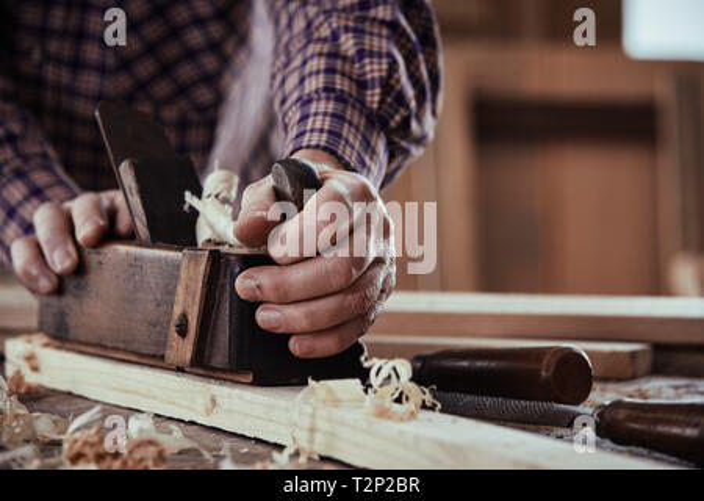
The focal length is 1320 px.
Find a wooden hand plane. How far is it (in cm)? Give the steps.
Position in the image: (177, 276)
Endpoints: (96, 113), (262, 382)
Size in the image = sqrt((262 - 96)^2 + (382 - 113)^2) = 316 px
Real size ≈ 16.0 cm
Depth = focal length * real size / size in the image = 1320 * 16.0 / 316 = 66.8 cm
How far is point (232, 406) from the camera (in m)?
0.615
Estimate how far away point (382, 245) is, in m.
0.637
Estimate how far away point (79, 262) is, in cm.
72.2
